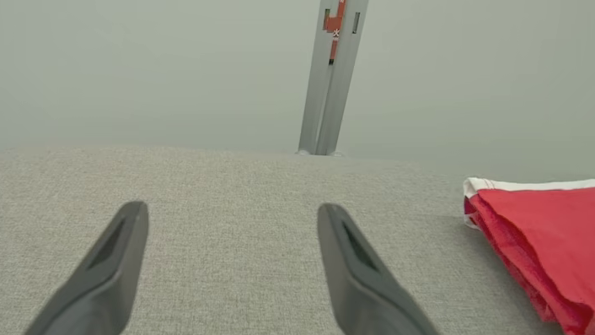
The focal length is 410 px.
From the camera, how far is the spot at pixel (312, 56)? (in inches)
That's 30.0 inches.
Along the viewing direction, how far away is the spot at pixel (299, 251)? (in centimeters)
Somewhere near 31.4 centimeters.
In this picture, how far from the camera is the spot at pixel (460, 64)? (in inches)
The depth is 32.0 inches.
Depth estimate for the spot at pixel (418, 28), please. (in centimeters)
It's about 77.1 centimeters away.
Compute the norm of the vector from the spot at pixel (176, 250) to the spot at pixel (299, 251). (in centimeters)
Roughly 9.3 centimeters.
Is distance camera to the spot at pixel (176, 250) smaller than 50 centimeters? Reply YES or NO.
YES
